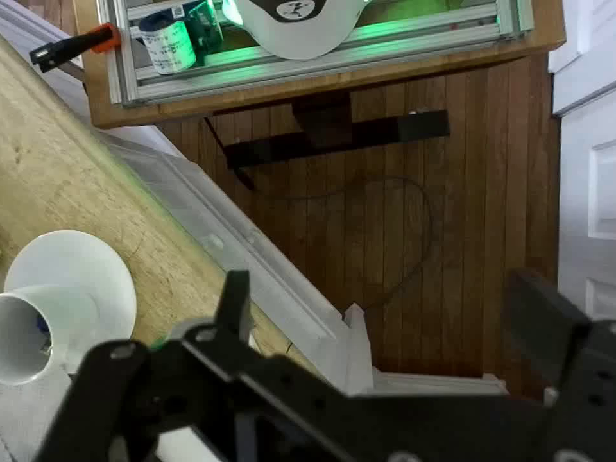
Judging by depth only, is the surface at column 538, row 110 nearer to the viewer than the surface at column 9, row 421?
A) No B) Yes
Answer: A)
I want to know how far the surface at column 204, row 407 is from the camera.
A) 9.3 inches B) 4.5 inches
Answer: B)
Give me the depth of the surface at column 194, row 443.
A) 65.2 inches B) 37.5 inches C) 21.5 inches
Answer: C)
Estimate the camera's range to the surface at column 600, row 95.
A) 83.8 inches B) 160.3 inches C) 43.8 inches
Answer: C)
